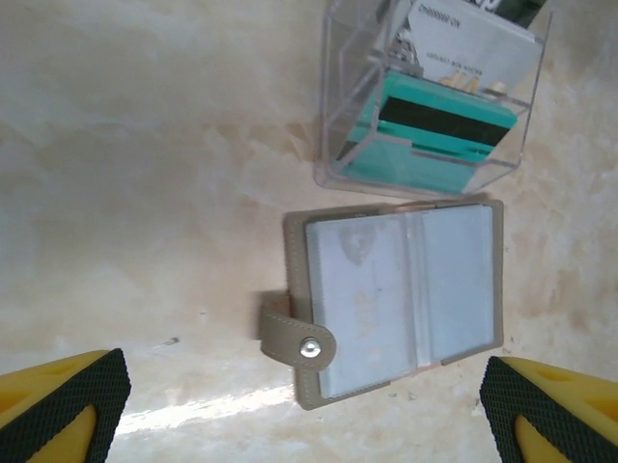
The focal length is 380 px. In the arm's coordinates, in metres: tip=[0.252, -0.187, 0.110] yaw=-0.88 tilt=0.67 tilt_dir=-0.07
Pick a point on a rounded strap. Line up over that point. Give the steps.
Rounded strap: pixel (294, 338)
Where the gripper would land: (206, 308)
Error right in the image ≈ 0.037 m
Error up in the image ≈ -0.012 m
Image right, in the arm's axes = (cos(yaw), sin(yaw)) = (cos(-0.88), sin(-0.88)) = (0.637, -0.771)
Image up, in the arm's axes = (-sin(yaw), cos(yaw)) = (0.771, 0.637)
Move = error right * image right + error up * image up = 0.037 * (0.637, -0.771) + (-0.012) * (0.771, 0.637) = (0.014, -0.036) m
Target = tip + move = (0.252, -0.187) + (0.014, -0.036) = (0.266, -0.223) m
Distance to move = sqrt(0.014^2 + (-0.036)^2) = 0.039 m
Lined up before moving (within 0.02 m)? 0.039 >= 0.02, so no
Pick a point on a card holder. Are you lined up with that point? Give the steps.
Card holder: pixel (396, 294)
Where the gripper would land: (206, 308)
Error right in the image ≈ 0.106 m
Error up in the image ≈ 0.002 m
Image right, in the arm's axes = (cos(yaw), sin(yaw)) = (cos(-0.88), sin(-0.88)) = (0.637, -0.771)
Image up, in the arm's axes = (-sin(yaw), cos(yaw)) = (0.771, 0.637)
Move = error right * image right + error up * image up = 0.106 * (0.637, -0.771) + 0.002 * (0.771, 0.637) = (0.069, -0.080) m
Target = tip + move = (0.252, -0.187) + (0.069, -0.080) = (0.321, -0.267) m
Distance to move = sqrt(0.069^2 + (-0.080)^2) = 0.106 m
Lined up (within 0.02 m)? 0.106 >= 0.02, so no
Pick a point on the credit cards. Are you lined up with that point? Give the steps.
Credit cards: pixel (444, 121)
Where the gripper would land: (206, 308)
Error right in the image ≈ 0.108 m
Error up in the image ≈ 0.094 m
Image right, in the arm's axes = (cos(yaw), sin(yaw)) = (cos(-0.88), sin(-0.88)) = (0.637, -0.771)
Image up, in the arm's axes = (-sin(yaw), cos(yaw)) = (0.771, 0.637)
Move = error right * image right + error up * image up = 0.108 * (0.637, -0.771) + 0.094 * (0.771, 0.637) = (0.141, -0.023) m
Target = tip + move = (0.252, -0.187) + (0.141, -0.023) = (0.393, -0.210) m
Distance to move = sqrt(0.141^2 + (-0.023)^2) = 0.143 m
Lined up (within 0.02 m)? 0.143 >= 0.02, so no
